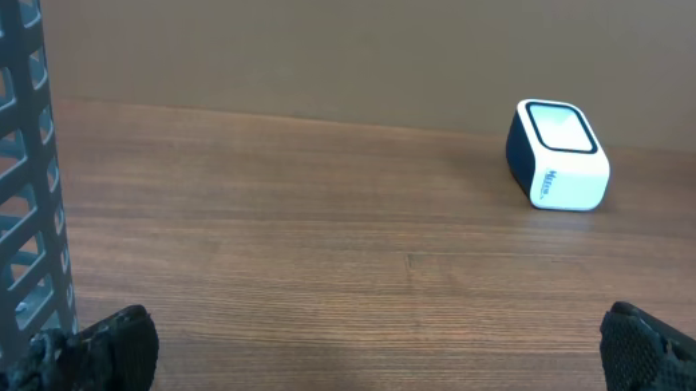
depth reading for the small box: 46.7 centimeters
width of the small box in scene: 10.9 centimeters
